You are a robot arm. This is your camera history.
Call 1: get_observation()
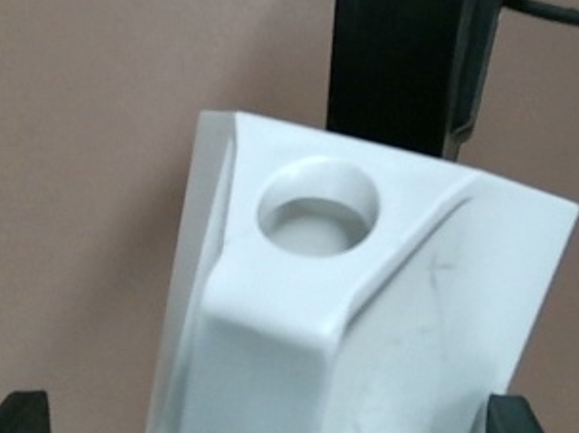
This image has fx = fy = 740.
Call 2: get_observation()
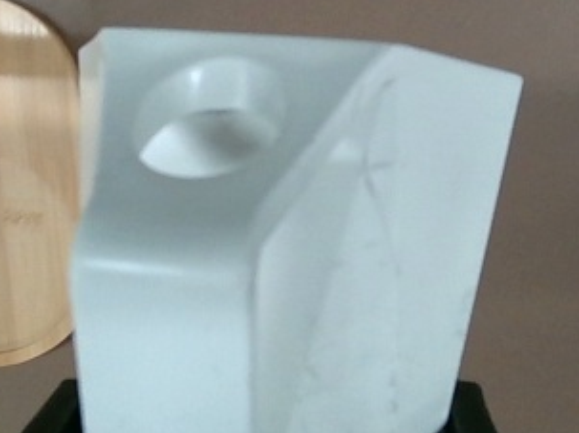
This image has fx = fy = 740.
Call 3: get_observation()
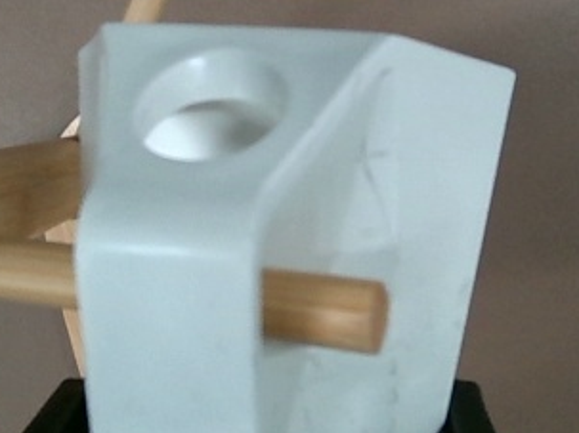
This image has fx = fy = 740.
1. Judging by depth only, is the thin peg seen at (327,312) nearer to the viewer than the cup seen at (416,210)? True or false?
true
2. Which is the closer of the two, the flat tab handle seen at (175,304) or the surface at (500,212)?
the flat tab handle seen at (175,304)
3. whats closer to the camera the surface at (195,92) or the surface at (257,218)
the surface at (257,218)
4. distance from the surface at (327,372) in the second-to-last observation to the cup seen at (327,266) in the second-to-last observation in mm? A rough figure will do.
around 21 millimetres
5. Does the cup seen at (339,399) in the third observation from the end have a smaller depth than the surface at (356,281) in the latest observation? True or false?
false
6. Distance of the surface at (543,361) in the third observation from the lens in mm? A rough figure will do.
around 394 millimetres
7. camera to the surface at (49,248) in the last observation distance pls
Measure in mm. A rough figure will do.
around 115 millimetres
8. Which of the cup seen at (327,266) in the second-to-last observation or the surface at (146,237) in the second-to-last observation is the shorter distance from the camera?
the surface at (146,237) in the second-to-last observation
